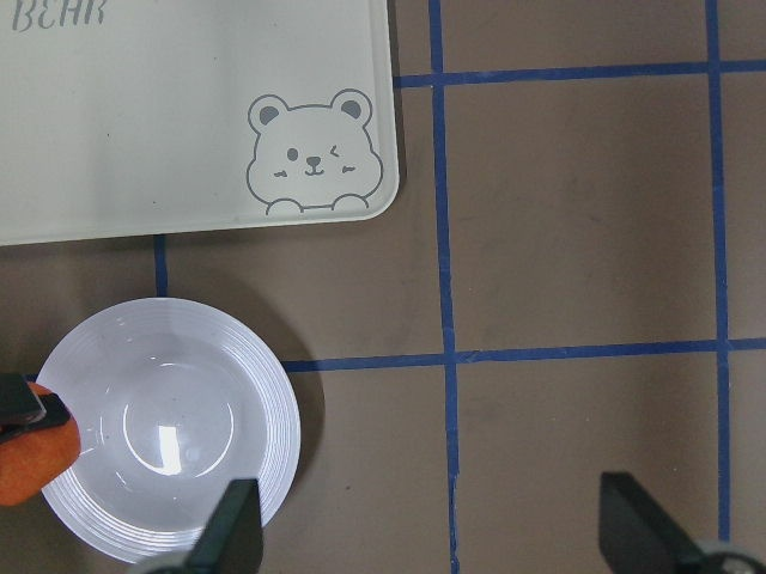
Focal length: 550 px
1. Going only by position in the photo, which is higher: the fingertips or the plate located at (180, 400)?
the plate located at (180, 400)
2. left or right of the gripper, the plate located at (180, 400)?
left
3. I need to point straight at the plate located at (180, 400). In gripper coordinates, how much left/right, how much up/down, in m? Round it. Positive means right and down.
-0.19, 0.07
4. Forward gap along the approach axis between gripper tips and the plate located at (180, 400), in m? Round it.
0.31
